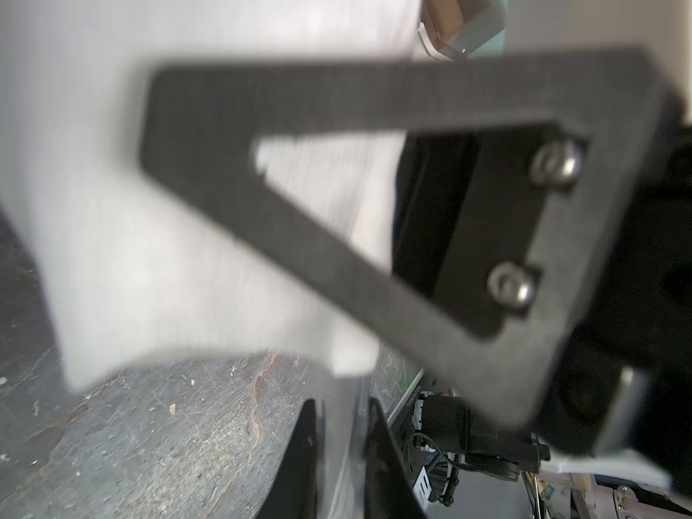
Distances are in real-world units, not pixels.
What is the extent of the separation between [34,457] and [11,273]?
93mm

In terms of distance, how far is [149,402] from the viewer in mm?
191

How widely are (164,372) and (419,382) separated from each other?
351 mm

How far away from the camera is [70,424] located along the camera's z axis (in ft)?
0.53

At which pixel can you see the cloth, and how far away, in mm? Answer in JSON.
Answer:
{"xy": [120, 225], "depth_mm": 44}

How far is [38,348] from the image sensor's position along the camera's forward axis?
0.16m

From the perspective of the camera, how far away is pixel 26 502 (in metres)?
0.14

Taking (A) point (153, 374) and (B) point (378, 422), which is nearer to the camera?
(B) point (378, 422)

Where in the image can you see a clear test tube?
(341, 453)

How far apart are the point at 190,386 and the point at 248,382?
0.05m

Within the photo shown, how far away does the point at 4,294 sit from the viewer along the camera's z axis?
152 millimetres

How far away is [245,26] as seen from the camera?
4.2cm

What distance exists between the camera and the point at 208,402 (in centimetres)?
21.9

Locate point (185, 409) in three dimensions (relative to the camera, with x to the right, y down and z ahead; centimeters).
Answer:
(-11.5, 10.1, 20.7)

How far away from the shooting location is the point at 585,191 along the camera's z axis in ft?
0.15

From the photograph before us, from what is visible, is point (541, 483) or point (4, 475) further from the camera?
point (541, 483)

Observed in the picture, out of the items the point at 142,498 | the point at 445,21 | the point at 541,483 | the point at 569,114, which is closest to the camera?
the point at 569,114

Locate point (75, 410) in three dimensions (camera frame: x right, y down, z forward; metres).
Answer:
(-0.157, 0.082, 0.165)

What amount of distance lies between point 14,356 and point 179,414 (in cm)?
9.6
